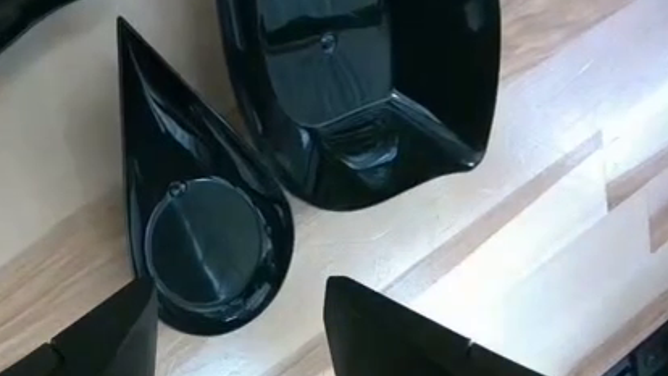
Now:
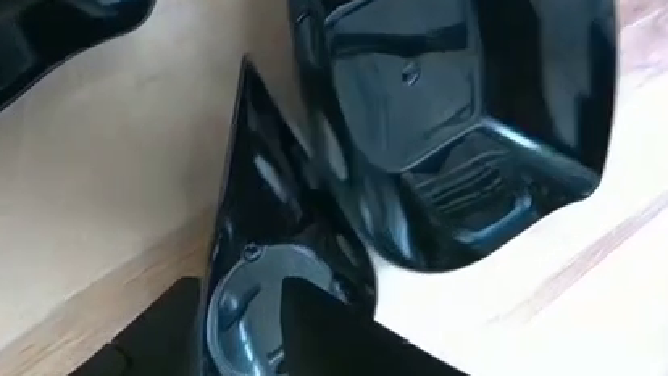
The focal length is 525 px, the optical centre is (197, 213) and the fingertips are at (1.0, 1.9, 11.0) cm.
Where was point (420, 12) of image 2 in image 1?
out of view
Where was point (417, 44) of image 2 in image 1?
[337, 21]
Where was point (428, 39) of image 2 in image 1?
[349, 17]
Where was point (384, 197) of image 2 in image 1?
[302, 148]
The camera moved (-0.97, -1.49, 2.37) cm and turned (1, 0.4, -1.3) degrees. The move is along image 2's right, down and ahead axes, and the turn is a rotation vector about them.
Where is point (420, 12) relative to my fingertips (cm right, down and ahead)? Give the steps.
Match in image 1: out of view, so can't triangulate
Depth ≈ 10.9 cm
Right of the camera = (x - centre x) × depth / focal length = (420 - 197) × 10.9 / 525 = 4.6 cm
Down from the camera = (y - centre y) × depth / focal length = (12 - 213) × 10.9 / 525 = -4.2 cm
From the fingertips = (right, down, depth) - fingertips = (4.6, -4.2, 10.9) - (1.0, 1.9, 11.0) = (3.6, -6.1, -0.1) cm
Is that point where the fingertips would close? no
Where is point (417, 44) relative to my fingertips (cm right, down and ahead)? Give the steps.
Match in image 1: (337, 21)
Lens distortion: small
Corrected for the turn = (337, 21) rotated by (-1, -0.4, 1.3) degrees = (336, 35)
Shift in x = 336 - 417 = -81 px
Pixels from centre = 336 - 197 = 139 px
Depth = (focal length × move right - pixels from centre × move ahead) / shift = (525 × (-0.97) - 139 × 2.37) / (-81) = (-509.25 - 329.43) / (-81) = -838.68 / (-81) = 10.4 cm
Right of the camera = (x - centre x) × depth / focal length = (417 - 197) × 10.4 / 525 = 4.4 cm
Down from the camera = (y - centre y) × depth / focal length = (44 - 213) × 10.4 / 525 = -3.3 cm
From the fingertips = (right, down, depth) - fingertips = (4.4, -3.3, 10.4) - (1.0, 1.9, 11.0) = (3.4, -5.2, -0.6) cm
Is that point where the fingertips would close? no
